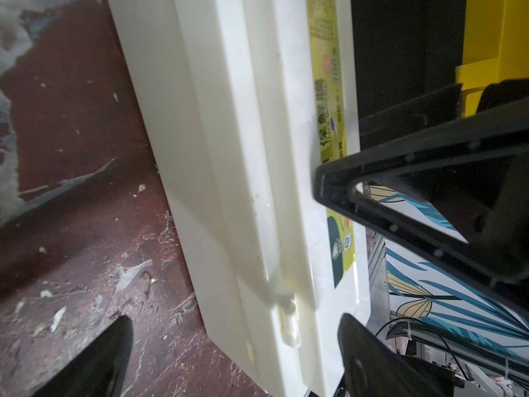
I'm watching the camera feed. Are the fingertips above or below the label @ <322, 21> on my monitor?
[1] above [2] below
[2] below

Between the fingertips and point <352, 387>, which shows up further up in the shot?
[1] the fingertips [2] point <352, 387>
[1] the fingertips

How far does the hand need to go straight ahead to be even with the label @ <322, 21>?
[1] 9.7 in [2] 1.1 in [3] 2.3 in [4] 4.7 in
[3] 2.3 in

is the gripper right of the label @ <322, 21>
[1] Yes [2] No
[2] No

